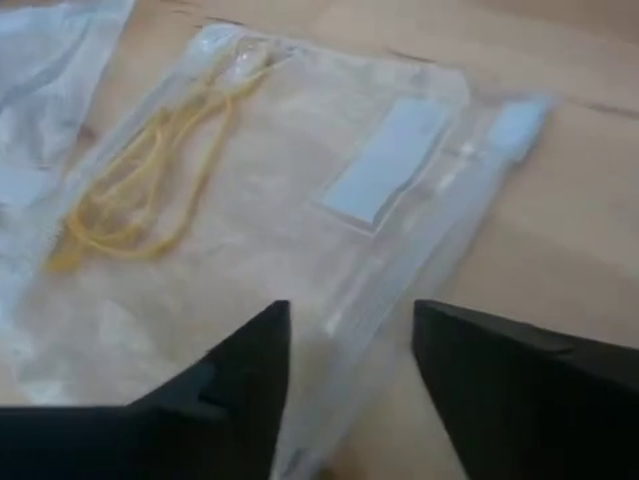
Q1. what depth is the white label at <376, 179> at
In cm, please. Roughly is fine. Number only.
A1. 13

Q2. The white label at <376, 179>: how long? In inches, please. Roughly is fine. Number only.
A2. 2

